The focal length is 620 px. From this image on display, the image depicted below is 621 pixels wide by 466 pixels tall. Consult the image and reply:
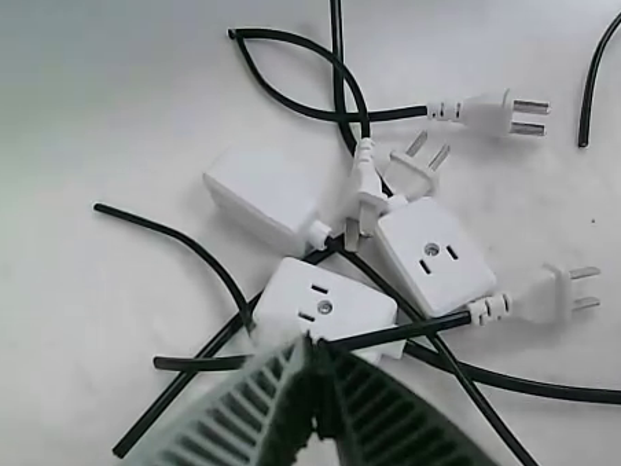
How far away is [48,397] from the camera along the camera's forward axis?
0.750 ft

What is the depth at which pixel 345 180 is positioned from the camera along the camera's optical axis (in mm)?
248

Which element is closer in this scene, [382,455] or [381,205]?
[382,455]

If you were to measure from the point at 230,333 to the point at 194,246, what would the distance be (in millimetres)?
37

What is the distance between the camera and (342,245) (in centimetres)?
23.5

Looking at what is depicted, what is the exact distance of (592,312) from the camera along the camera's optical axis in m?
0.217

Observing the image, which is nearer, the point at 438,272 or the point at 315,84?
the point at 438,272

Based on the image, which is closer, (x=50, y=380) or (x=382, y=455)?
(x=382, y=455)

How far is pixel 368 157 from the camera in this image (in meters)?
0.238

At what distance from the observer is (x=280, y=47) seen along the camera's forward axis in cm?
27.9

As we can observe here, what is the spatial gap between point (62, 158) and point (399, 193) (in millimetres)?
142

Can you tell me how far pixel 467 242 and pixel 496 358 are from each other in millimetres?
41

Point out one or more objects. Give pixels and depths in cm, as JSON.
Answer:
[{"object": "loose plugs", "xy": [555, 296], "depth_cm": 21.9}]

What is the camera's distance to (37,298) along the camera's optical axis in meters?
0.245

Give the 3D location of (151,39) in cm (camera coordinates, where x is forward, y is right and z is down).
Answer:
(28.8, -7.2, -8.8)

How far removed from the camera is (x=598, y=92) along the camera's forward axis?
251mm

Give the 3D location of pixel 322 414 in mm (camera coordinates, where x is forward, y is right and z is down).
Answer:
(128, 2, 37)

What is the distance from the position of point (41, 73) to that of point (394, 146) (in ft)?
0.536
